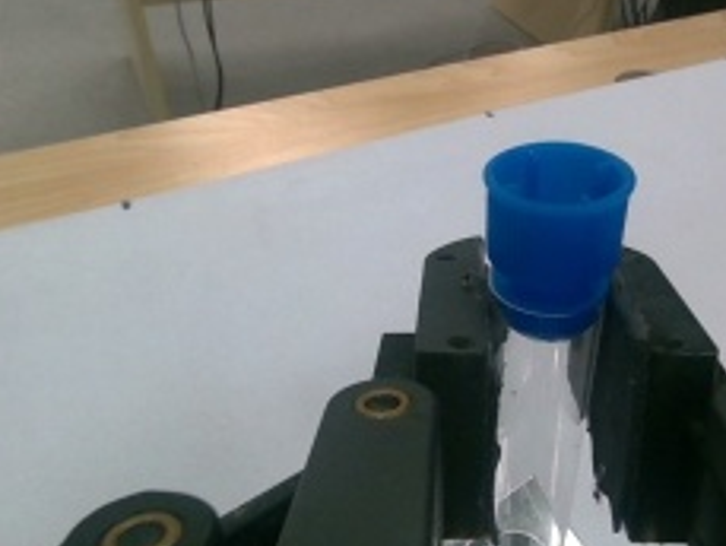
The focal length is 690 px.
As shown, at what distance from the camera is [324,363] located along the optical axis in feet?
0.852

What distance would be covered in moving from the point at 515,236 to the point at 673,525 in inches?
1.60

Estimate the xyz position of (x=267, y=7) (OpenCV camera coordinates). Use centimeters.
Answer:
(-27.8, -80.1, 216.1)

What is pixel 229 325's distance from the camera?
27.7 centimetres

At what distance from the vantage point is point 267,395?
25.0 cm

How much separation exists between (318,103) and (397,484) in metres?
0.411

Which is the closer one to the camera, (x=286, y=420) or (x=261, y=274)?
(x=286, y=420)

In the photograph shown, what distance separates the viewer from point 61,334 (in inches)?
10.83

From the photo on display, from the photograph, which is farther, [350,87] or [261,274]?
[350,87]

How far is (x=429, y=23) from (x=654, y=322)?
2159 millimetres

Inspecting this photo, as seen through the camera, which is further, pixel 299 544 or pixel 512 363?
pixel 512 363

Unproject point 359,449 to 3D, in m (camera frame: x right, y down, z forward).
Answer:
(0.000, 0.017, 0.067)

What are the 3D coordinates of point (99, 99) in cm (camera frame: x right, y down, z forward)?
(-64.3, -42.8, 182.6)

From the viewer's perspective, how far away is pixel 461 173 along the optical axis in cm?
35.3

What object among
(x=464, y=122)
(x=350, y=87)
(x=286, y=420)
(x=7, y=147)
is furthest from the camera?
(x=7, y=147)

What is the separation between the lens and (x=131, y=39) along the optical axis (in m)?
1.494

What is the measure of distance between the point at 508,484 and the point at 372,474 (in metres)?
0.037

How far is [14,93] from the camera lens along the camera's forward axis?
1.856m

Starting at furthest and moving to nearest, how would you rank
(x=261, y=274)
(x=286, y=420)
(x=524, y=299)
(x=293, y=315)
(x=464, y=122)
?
1. (x=464, y=122)
2. (x=261, y=274)
3. (x=293, y=315)
4. (x=286, y=420)
5. (x=524, y=299)

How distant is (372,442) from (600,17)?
1917mm

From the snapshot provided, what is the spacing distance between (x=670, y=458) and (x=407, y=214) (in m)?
0.256

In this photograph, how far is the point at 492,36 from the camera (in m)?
2.023

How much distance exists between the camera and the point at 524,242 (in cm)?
8.0
